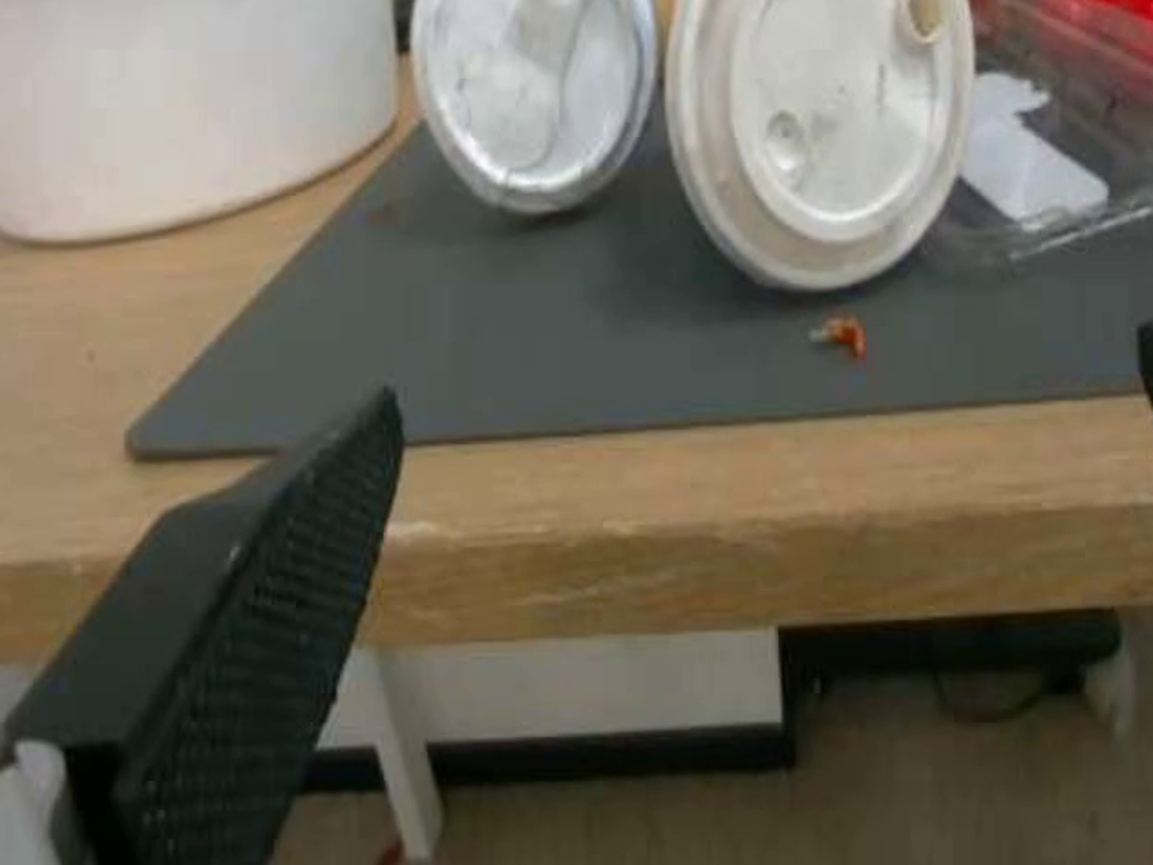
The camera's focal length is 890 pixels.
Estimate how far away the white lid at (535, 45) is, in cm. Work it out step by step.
Actual size ≈ 8.3 cm
Endpoints: (413, 61), (652, 31)
Size in pixels = √((652 - 413)² + (61 - 31)²) = 241 px
Depth = focal length × actual size / size in pixels = 890 × 8.3 / 241 = 30.7 cm
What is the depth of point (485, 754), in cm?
109.8
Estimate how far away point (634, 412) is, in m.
0.22
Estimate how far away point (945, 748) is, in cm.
108.8
